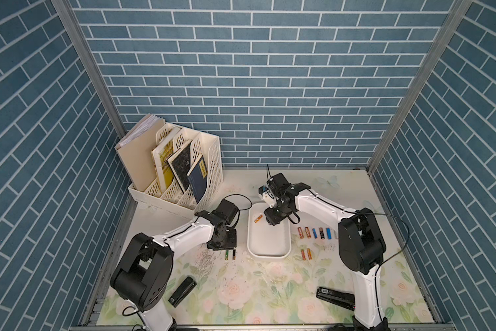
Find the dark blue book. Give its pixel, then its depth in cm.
(197, 179), 99.6 cm
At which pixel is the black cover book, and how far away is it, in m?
(179, 163), 0.993 m
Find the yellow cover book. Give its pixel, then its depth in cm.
(160, 154), 91.6 cm
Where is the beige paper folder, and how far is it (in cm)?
(134, 149), 90.4 cm
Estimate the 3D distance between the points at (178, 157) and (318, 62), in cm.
63.7
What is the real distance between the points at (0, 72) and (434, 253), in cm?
135.7
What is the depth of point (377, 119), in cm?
105.7
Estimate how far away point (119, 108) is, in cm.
100.6
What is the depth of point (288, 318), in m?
0.803
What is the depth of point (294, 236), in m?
0.998
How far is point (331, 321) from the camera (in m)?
0.799
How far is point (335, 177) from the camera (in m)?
1.210
